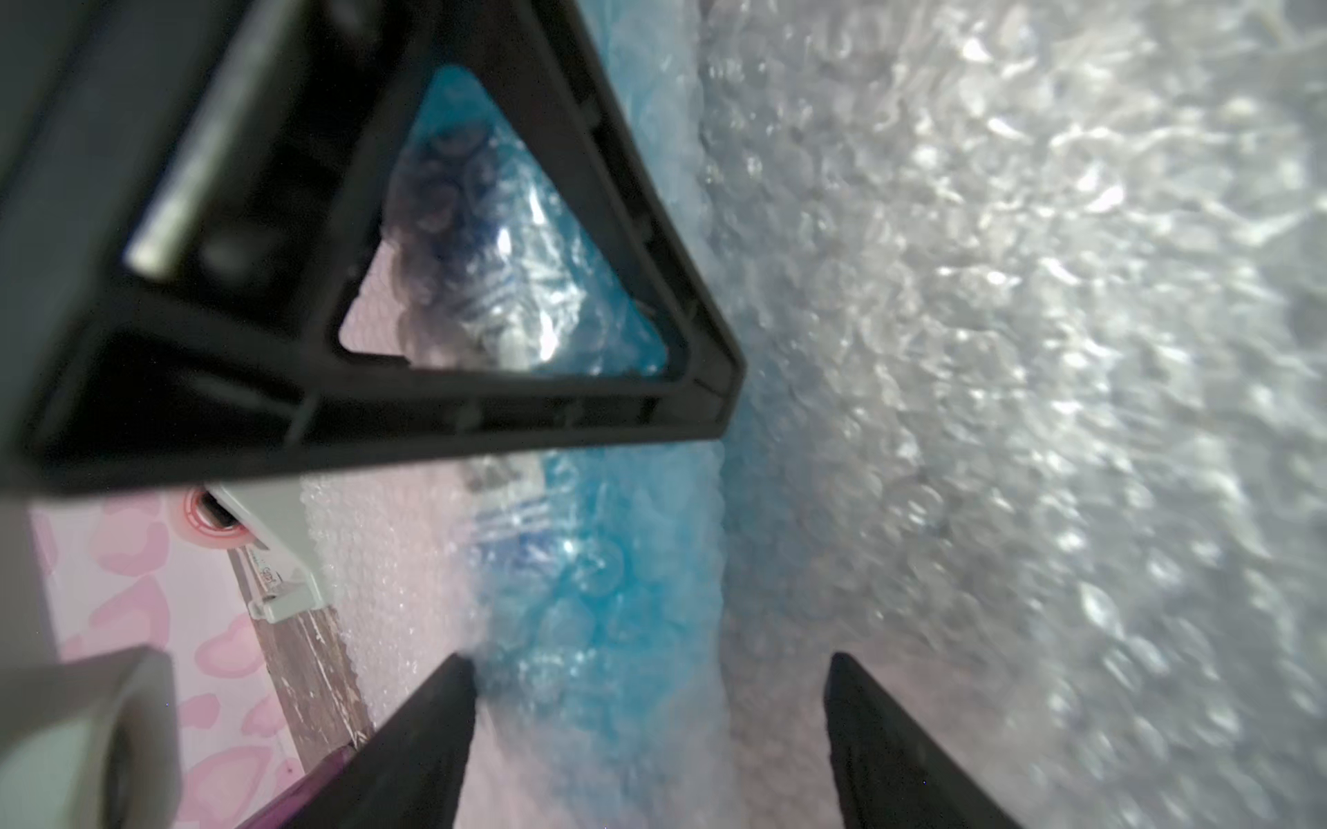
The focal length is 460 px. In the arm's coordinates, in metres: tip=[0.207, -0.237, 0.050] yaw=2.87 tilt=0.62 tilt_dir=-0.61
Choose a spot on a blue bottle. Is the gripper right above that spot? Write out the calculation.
Blue bottle: pixel (596, 588)
Spot straight below the gripper: (648, 676)
Error right in the picture ~ -0.004 m
Error up in the picture ~ 0.025 m
Picture right, in the arm's axes = (cos(yaw), sin(yaw)) = (cos(2.87), sin(2.87)) = (-0.963, 0.268)
Picture up, in the arm's axes = (-sin(yaw), cos(yaw)) = (-0.268, -0.963)
Move = error right * picture right + error up * picture up = -0.004 * (-0.963, 0.268) + 0.025 * (-0.268, -0.963) = (-0.003, -0.025) m
Target = tip + move = (0.207, -0.237) + (-0.003, -0.025) = (0.204, -0.262) m
Length of the move = sqrt((-0.003)**2 + (-0.025)**2) = 0.025 m
Lined up (within 0.02 m)? 0.025 >= 0.02, so no
